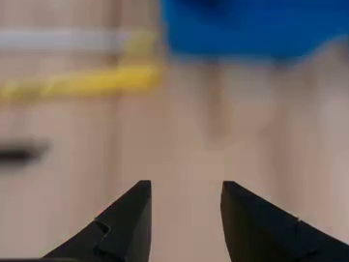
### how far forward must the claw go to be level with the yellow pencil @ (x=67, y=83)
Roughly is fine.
Around 5 in to go.

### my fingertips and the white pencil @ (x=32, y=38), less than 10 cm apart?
no

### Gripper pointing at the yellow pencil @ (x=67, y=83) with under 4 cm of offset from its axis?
no

